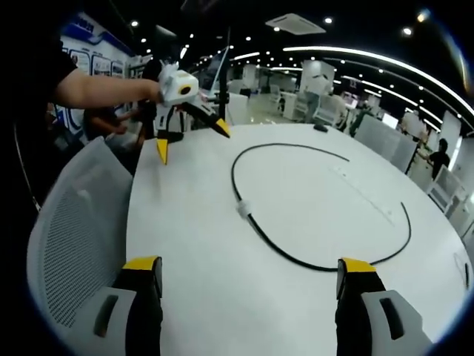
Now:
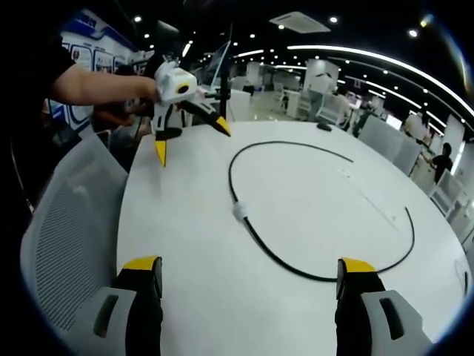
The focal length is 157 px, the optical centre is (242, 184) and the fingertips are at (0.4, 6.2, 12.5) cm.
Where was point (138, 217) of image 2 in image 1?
[143, 218]
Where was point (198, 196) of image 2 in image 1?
[202, 196]
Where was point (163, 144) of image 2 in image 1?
[164, 144]
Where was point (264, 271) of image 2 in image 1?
[268, 267]
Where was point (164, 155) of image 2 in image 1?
[165, 154]
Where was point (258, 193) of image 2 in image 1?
[260, 192]
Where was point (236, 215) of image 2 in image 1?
[241, 212]
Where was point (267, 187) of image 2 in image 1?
[269, 186]
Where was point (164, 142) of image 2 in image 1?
[165, 141]
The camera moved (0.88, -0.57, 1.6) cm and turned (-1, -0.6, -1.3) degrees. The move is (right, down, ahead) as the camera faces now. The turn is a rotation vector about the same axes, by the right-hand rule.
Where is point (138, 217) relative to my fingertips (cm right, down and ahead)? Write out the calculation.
In image 1: (143, 218)
Lens distortion: too large to triangulate
Estimated depth ≈ 24.2 cm
Right of the camera ≈ -19.6 cm
Down from the camera ≈ 6.3 cm
From the fingertips = (right, down, depth) - fingertips = (-19.6, 6.3, 24.2) - (0.4, 6.2, 12.5) = (-20.0, 0.1, 11.7) cm
Between the fingers? no
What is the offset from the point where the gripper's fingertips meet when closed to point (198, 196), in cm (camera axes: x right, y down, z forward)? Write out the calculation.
In image 1: (202, 196)
Lens distortion: small
With the camera's turn undone = (202, 196) rotated by (1, 0.6, 1.3) degrees = (204, 192)
Shift in x = 204 - 198 = 6 px, too small to triangulate
Estimated depth ≈ 30.3 cm
Right of the camera ≈ -8.9 cm
Down from the camera ≈ 2.4 cm
From the fingertips = (right, down, depth) - fingertips = (-8.9, 2.4, 30.3) - (0.4, 6.2, 12.5) = (-9.3, -3.8, 17.8) cm
Between the fingers? no
